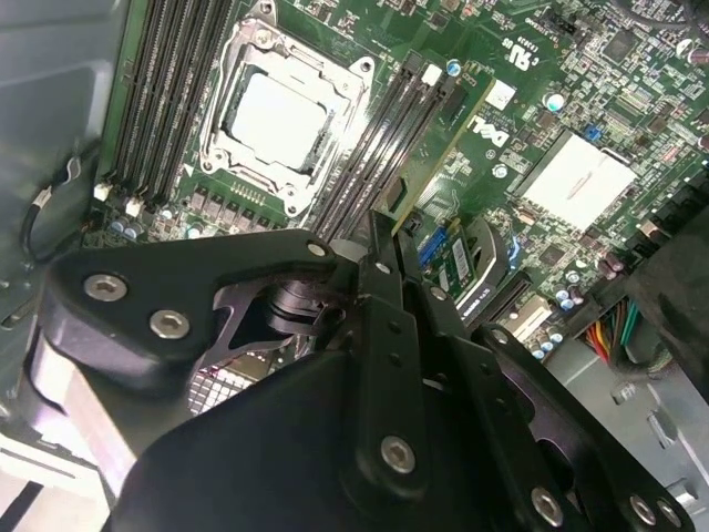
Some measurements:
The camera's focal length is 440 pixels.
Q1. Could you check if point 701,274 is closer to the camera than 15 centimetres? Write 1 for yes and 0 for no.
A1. 0

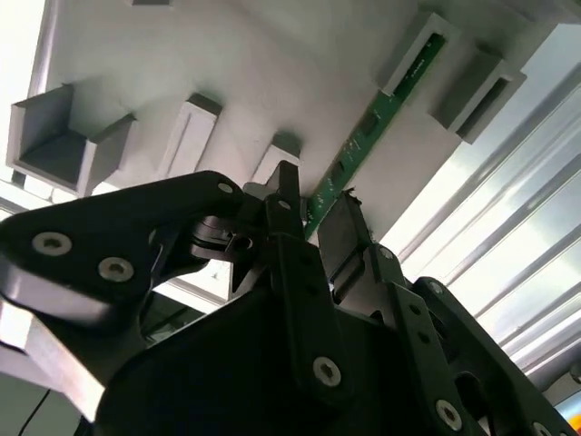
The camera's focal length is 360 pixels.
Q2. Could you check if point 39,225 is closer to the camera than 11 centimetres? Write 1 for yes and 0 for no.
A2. 1

